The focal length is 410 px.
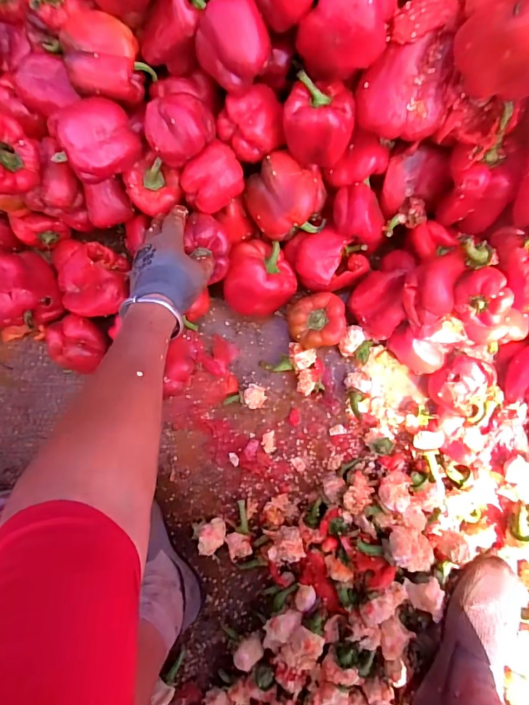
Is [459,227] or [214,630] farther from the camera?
[214,630]

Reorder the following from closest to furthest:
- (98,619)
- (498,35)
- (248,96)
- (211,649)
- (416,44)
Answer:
(98,619) < (498,35) < (416,44) < (248,96) < (211,649)

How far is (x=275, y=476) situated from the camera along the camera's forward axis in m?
0.600

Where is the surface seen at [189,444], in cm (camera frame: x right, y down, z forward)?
(-11.2, 13.8, 61.2)

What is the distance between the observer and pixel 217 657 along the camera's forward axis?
1.926 ft

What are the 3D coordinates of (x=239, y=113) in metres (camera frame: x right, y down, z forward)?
(-0.029, -0.270, 0.469)

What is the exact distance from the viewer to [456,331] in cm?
53.9

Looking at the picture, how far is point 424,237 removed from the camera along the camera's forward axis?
52.5cm

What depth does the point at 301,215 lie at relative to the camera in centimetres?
50.1

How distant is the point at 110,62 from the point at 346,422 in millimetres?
526

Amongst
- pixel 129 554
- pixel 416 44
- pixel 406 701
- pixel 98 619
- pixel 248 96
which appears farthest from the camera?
pixel 406 701

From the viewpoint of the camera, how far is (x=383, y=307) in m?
0.545

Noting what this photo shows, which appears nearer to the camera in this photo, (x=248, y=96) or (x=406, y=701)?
(x=248, y=96)

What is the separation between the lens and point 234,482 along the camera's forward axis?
606 mm

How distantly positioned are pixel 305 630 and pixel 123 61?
70.4 cm

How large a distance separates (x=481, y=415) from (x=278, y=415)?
285 millimetres

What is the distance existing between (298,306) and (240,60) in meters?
0.281

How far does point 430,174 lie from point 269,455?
43.4cm

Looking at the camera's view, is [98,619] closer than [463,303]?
Yes

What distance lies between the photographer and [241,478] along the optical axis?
605 millimetres

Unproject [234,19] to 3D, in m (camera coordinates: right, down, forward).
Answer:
(-0.028, -0.319, 0.399)

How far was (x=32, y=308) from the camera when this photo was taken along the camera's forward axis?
0.573m

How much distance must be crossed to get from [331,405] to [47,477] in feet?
1.410
